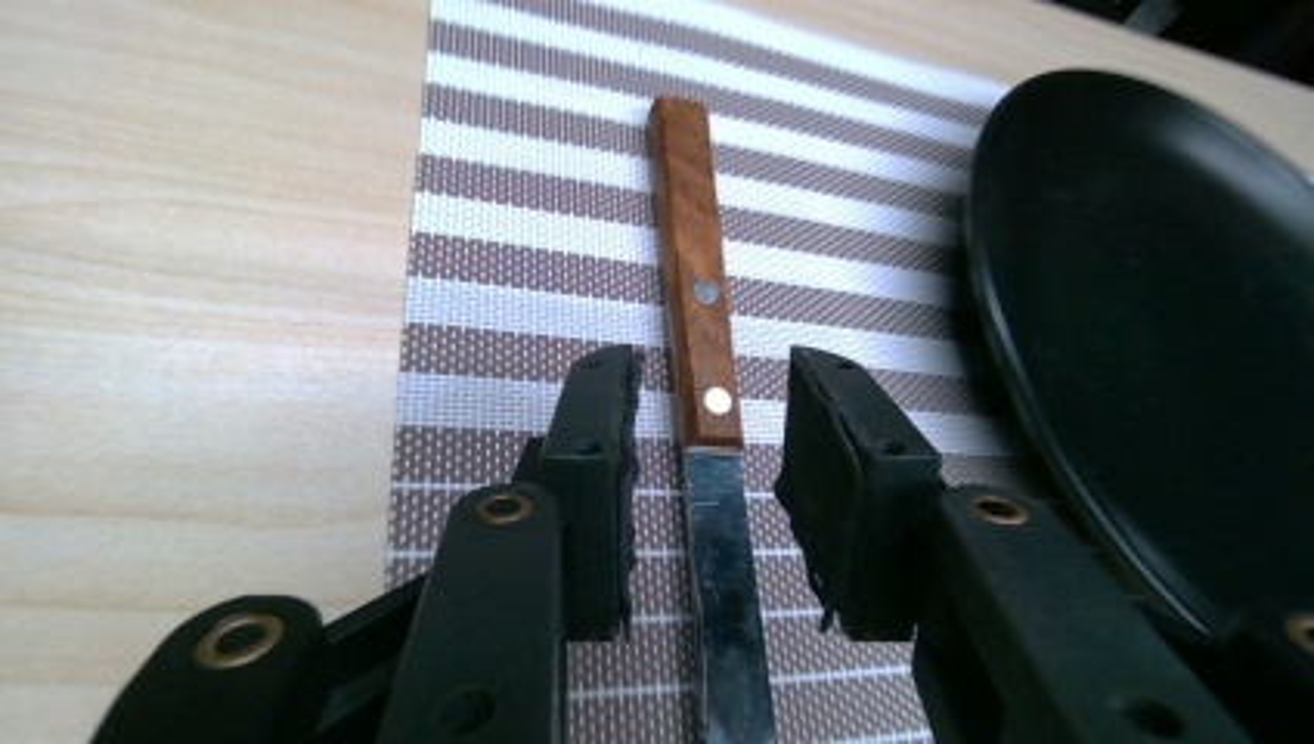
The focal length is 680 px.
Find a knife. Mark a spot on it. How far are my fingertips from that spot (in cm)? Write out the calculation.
Where the fingertips would meet: pixel (714, 417), depth ≈ 11.4 cm
Knife: pixel (736, 714), depth ≈ 11.4 cm
Forward = object depth − fingertip depth = 11.4 − 11.4 = 0.0 cm
Right of the fingertips ≈ 0.4 cm
Down from the fingertips ≈ 5.1 cm
Distance = √(forward² + right² + down²) = √(0.0² + 0.4² + 5.1²) = 5.1 cm
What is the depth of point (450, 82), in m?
0.17
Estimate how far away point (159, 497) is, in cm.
11.4
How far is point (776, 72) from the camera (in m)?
0.21
